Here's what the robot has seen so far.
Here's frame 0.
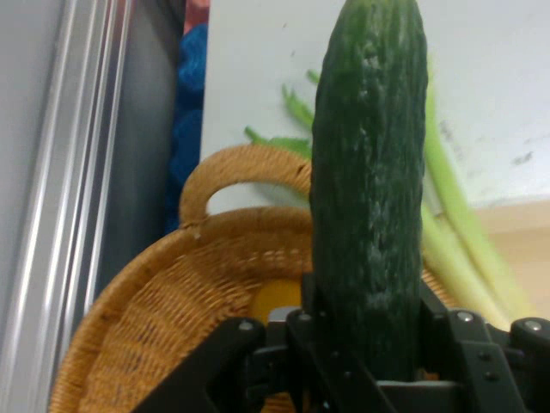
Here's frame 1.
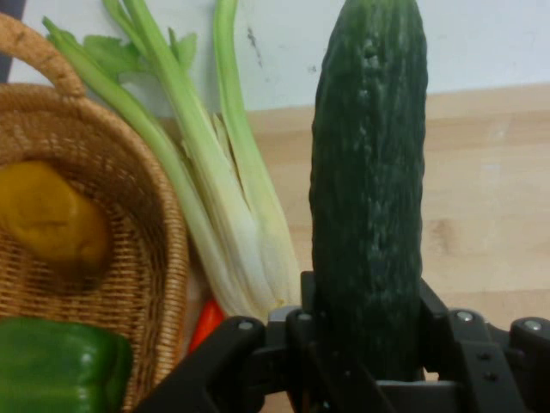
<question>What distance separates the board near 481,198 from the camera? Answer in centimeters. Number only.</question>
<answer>35.2</answer>
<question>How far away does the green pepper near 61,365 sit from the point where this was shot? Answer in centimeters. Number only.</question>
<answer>28.2</answer>
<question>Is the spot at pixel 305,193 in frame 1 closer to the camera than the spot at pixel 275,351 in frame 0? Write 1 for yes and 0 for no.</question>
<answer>0</answer>
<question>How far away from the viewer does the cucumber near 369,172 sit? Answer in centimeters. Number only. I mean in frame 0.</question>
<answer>13.0</answer>
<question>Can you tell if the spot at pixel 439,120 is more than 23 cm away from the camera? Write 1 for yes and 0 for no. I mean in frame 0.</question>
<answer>1</answer>
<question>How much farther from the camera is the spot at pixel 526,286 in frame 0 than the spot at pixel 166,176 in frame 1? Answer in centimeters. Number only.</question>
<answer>6.5</answer>
